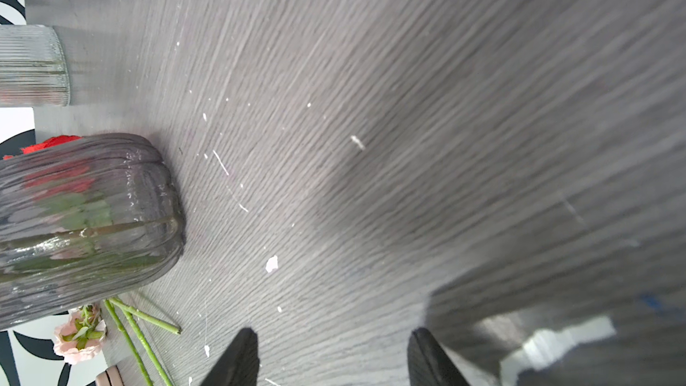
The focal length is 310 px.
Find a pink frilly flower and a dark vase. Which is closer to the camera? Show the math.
Pink frilly flower: pixel (78, 348), depth ~ 52.9 cm
Dark vase: pixel (50, 229), depth ~ 16.7 cm
Compare the depths: 16.7 < 52.9
Closer: dark vase
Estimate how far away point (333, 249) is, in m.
0.119
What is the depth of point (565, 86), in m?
0.063
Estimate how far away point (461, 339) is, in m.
0.090
